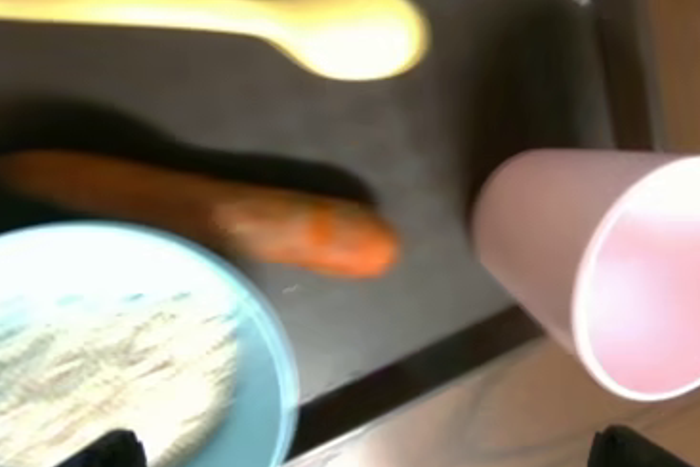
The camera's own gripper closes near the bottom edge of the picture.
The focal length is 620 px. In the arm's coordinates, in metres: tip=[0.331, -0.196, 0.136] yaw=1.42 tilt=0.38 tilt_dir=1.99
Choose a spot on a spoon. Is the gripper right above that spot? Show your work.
Spoon: at (344, 23)
Where the gripper would land: (245, 256)
Error right in the image ≈ 0.038 m
Error up in the image ≈ 0.075 m
Image right, in the arm's axes = (cos(yaw), sin(yaw)) = (cos(1.42), sin(1.42)) = (0.150, 0.989)
Image up, in the arm's axes = (-sin(yaw), cos(yaw)) = (-0.989, 0.150)
Move = error right · image right + error up · image up = 0.038 · (0.150, 0.989) + 0.075 · (-0.989, 0.150) = (-0.068, 0.049) m
Goal = tip + move = (0.331, -0.196) + (-0.068, 0.049) = (0.263, -0.147) m
Length of the move = √((-0.068)² + 0.049²) = 0.084 m
Lined up (within 0.02 m)? 0.084 ≥ 0.02, so no
